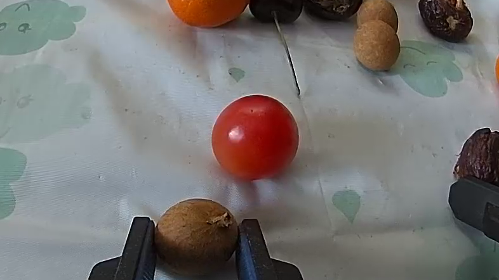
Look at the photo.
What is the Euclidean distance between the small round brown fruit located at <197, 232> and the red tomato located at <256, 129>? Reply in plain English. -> Just about 40 millimetres.
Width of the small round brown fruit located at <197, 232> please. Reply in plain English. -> About 24 millimetres across.
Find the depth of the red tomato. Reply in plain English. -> 126 millimetres.
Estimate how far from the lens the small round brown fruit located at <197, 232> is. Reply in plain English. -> 106 millimetres or so.
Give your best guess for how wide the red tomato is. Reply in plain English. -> Best guess: 30 millimetres.
